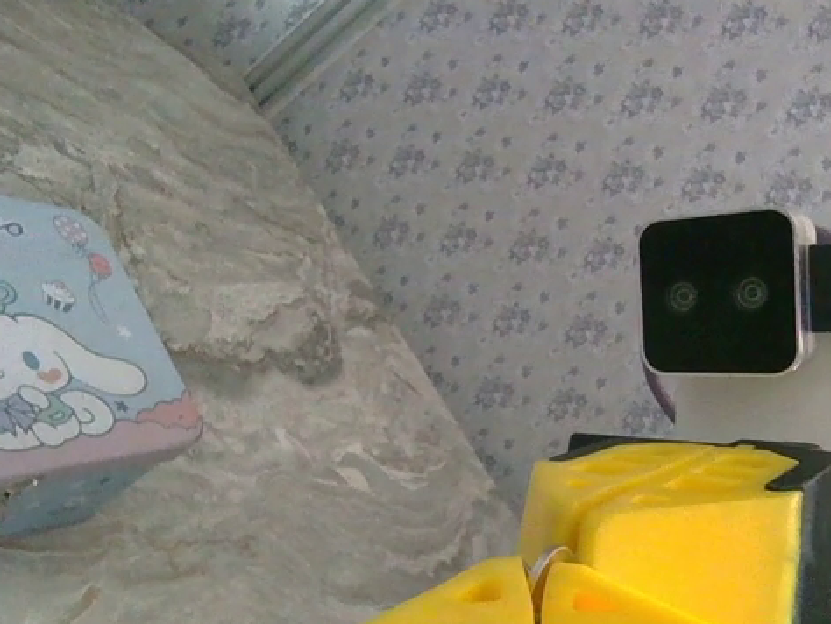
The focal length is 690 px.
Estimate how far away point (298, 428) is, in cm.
50.8
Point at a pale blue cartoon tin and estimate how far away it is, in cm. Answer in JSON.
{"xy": [74, 398], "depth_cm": 26.4}
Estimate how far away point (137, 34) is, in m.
0.654
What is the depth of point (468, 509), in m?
0.669
